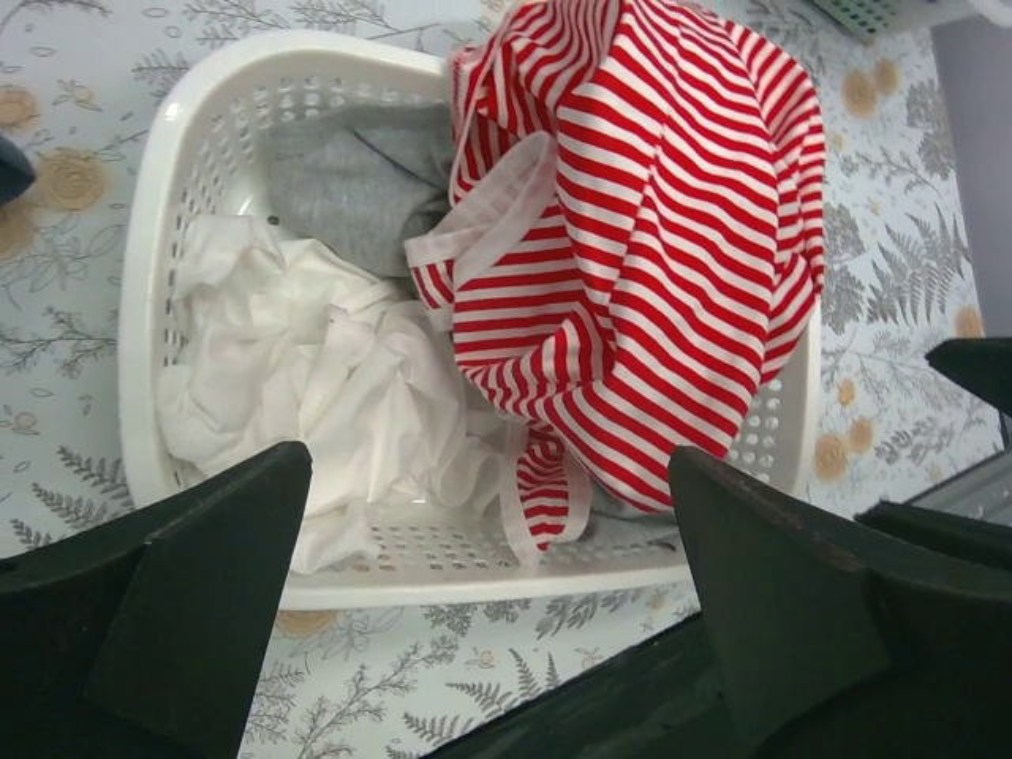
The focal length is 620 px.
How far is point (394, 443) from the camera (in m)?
0.302
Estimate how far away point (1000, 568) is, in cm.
16.5
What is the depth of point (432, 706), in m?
0.361
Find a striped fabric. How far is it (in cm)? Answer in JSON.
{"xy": [620, 269], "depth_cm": 22.0}
